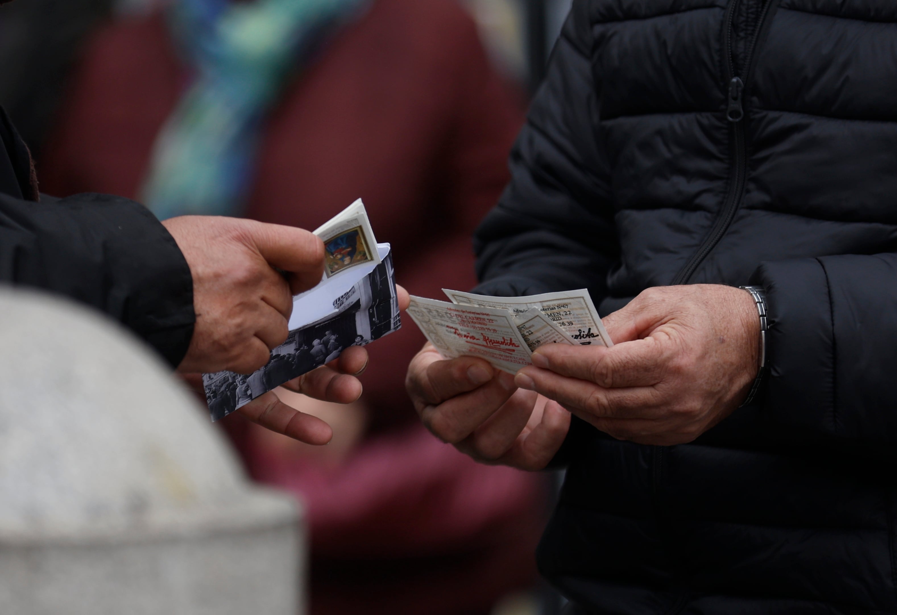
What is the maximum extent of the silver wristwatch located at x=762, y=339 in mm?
About 64 millimetres.

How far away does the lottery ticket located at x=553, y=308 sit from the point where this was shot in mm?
About 817 millimetres.

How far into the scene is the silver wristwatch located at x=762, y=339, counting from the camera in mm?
About 827 millimetres.

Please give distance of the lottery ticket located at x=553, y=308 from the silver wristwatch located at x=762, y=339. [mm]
About 120 millimetres.

